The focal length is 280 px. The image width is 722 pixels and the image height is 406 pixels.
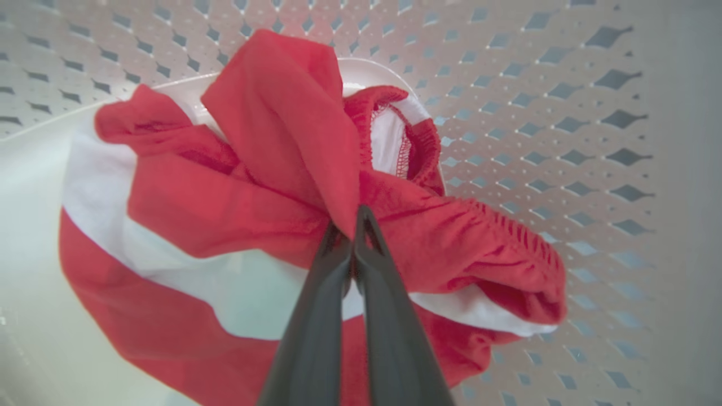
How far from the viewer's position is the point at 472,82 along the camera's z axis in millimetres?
113

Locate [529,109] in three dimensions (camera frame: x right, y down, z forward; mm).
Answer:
(63, -31, 101)

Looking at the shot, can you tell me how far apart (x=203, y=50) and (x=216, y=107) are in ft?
0.070

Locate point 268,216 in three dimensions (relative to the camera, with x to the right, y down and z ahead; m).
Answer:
(-0.036, 0.009, 0.107)

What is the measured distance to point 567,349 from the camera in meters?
0.111

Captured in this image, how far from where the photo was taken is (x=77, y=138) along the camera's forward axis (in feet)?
0.378

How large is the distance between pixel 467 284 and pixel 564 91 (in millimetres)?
74

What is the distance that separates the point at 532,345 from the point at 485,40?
0.132m

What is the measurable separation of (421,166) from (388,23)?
0.072 m

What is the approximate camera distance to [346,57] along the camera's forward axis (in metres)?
0.131

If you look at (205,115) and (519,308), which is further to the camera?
(205,115)

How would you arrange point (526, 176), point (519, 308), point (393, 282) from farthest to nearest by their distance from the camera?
point (526, 176), point (519, 308), point (393, 282)

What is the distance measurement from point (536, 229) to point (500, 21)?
0.084 m

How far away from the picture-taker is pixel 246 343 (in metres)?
0.119

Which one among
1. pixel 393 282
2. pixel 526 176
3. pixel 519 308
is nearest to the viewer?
pixel 393 282

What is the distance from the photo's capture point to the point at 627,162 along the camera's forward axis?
82 millimetres

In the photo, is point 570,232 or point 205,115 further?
point 205,115

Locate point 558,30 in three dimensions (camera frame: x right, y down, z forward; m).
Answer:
(0.059, -0.048, 0.079)

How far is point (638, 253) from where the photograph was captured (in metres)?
0.087

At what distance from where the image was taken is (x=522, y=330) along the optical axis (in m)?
0.095

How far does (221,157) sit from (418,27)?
99mm

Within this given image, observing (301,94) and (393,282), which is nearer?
(393,282)

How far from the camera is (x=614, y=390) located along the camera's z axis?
96 millimetres
